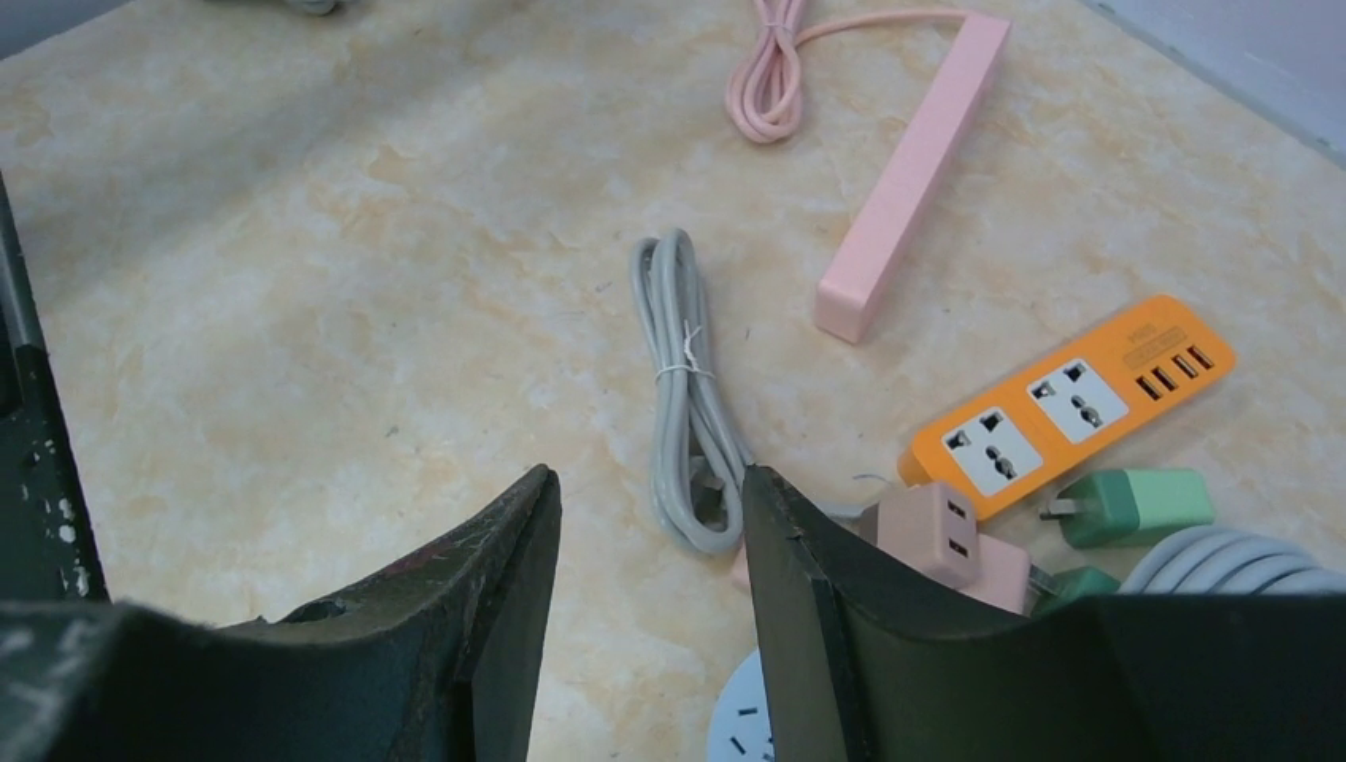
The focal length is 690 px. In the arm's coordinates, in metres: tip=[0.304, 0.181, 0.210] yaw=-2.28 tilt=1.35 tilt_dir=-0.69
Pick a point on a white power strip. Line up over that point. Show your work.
White power strip: pixel (740, 723)
Where the gripper would land: (693, 623)
Error right in the picture: about 0.019 m
Error up in the picture: about -0.044 m
Picture right, in the arm's axes = (cos(yaw), sin(yaw)) = (cos(-2.28), sin(-2.28)) = (-0.651, -0.759)
Picture up, in the arm's axes = (-sin(yaw), cos(yaw)) = (0.759, -0.651)
Move = error right * picture right + error up * picture up = 0.019 * (-0.651, -0.759) + (-0.044) * (0.759, -0.651) = (-0.046, 0.014) m
Goal = tip + move = (0.304, 0.181) + (-0.046, 0.014) = (0.258, 0.195) m
Length of the move = sqrt((-0.046)^2 + 0.014^2) = 0.048 m
Already lined up (within 0.02 m)? 0.048 >= 0.02, so no
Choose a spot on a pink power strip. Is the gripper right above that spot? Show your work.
Pink power strip: pixel (862, 269)
Where the gripper would land: (693, 623)
Error right in the picture: about 0.090 m
Error up in the picture: about 0.161 m
Picture right, in the arm's axes = (cos(yaw), sin(yaw)) = (cos(-2.28), sin(-2.28)) = (-0.651, -0.759)
Picture up, in the arm's axes = (-sin(yaw), cos(yaw)) = (0.759, -0.651)
Move = error right * picture right + error up * picture up = 0.090 * (-0.651, -0.759) + 0.161 * (0.759, -0.651) = (0.064, -0.173) m
Goal = tip + move = (0.304, 0.181) + (0.064, -0.173) = (0.368, 0.008) m
Length of the move = sqrt(0.064^2 + (-0.173)^2) = 0.184 m
Lined up (within 0.02 m)? 0.184 >= 0.02, so no
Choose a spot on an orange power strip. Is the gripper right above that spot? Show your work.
Orange power strip: pixel (1142, 364)
Where the gripper would land: (693, 623)
Error right in the picture: about 0.214 m
Error up in the picture: about 0.106 m
Picture right, in the arm's axes = (cos(yaw), sin(yaw)) = (cos(-2.28), sin(-2.28)) = (-0.651, -0.759)
Picture up, in the arm's axes = (-sin(yaw), cos(yaw)) = (0.759, -0.651)
Move = error right * picture right + error up * picture up = 0.214 * (-0.651, -0.759) + 0.106 * (0.759, -0.651) = (-0.059, -0.231) m
Goal = tip + move = (0.304, 0.181) + (-0.059, -0.231) = (0.245, -0.050) m
Length of the move = sqrt((-0.059)^2 + (-0.231)^2) = 0.238 m
Lined up (within 0.02 m)? 0.238 >= 0.02, so no
